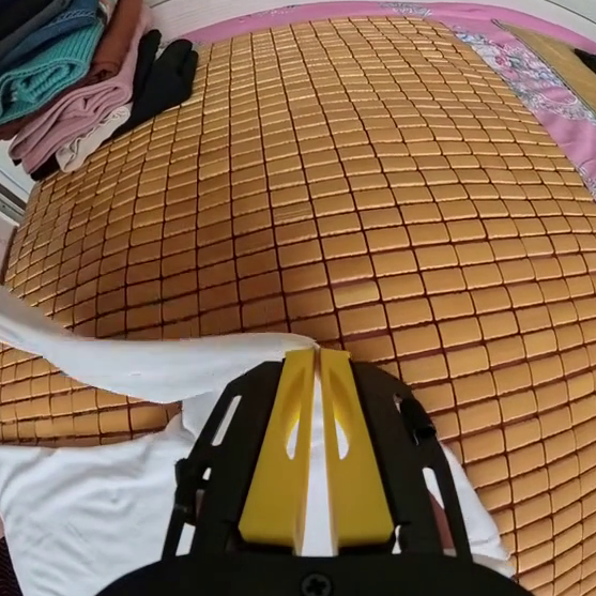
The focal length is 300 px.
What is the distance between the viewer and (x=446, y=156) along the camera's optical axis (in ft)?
1.10

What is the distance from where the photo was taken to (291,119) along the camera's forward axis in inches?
15.47

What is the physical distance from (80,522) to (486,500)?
438 millimetres

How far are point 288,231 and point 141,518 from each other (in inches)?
13.09

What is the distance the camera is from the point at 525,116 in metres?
0.36

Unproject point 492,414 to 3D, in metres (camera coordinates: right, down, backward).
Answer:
(0.179, 0.101, -0.224)

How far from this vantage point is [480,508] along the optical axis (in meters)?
0.18

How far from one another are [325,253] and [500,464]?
0.871 ft

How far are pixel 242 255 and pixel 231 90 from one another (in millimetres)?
341

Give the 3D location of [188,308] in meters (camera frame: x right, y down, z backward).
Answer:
(-0.112, 0.008, -0.298)

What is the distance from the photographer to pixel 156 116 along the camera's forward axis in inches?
17.79

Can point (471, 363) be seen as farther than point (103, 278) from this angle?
No

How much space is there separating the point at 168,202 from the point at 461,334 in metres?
0.37

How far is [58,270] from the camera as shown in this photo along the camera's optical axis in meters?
0.36

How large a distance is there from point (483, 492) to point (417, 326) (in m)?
0.17

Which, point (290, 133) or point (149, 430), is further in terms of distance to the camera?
point (290, 133)

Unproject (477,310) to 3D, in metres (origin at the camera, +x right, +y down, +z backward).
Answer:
(0.173, 0.007, -0.259)

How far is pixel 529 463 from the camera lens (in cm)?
20.1

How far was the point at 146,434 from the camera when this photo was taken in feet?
0.83

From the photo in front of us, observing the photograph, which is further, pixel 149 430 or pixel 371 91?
pixel 371 91

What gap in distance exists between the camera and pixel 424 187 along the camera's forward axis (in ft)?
1.04
